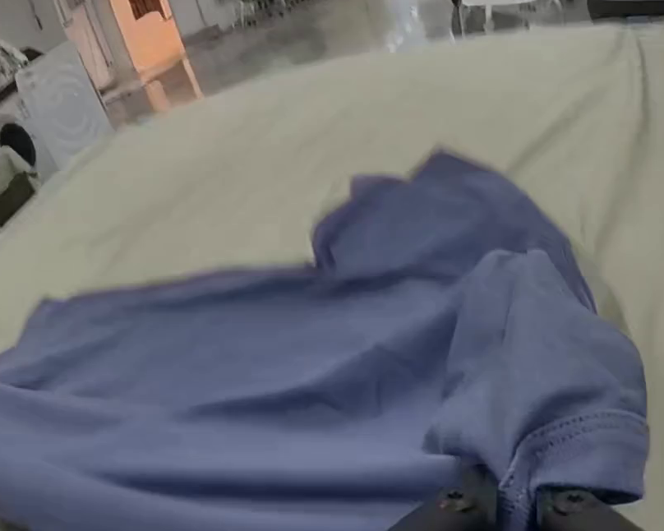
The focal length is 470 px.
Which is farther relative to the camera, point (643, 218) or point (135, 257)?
point (135, 257)

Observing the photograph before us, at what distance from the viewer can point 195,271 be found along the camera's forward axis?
1.640 ft

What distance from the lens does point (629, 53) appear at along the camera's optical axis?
606 mm

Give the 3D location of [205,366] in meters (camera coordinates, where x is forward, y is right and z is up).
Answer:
(0.355, -0.100, -0.074)

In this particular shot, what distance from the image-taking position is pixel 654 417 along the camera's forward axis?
20.1 cm

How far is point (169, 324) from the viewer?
1.377 ft

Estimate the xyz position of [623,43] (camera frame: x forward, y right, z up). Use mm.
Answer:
(653, 480, 409)

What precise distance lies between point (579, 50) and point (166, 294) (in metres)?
0.727

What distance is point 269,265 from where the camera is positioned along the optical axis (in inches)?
17.85

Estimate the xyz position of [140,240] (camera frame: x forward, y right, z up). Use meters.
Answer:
(0.623, -0.264, 0.033)

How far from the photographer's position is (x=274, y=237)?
49.0 cm

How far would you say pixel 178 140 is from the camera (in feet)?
3.079

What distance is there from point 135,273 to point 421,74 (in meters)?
0.552

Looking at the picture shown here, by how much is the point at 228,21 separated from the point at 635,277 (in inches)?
308.46

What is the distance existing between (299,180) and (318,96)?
337 mm

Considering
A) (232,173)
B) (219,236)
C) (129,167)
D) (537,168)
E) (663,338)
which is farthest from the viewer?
(129,167)

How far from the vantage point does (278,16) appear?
20.922 ft

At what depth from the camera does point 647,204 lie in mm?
325

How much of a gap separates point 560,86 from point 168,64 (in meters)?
7.058

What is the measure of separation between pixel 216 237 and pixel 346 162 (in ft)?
0.583

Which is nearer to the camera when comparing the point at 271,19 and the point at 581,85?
the point at 581,85

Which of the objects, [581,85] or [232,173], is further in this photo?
[232,173]

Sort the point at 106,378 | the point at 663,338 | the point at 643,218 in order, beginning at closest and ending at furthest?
the point at 663,338, the point at 643,218, the point at 106,378
